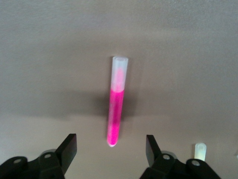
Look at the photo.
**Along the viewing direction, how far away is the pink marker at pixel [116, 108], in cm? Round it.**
18 cm

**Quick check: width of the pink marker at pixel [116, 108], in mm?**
17 mm

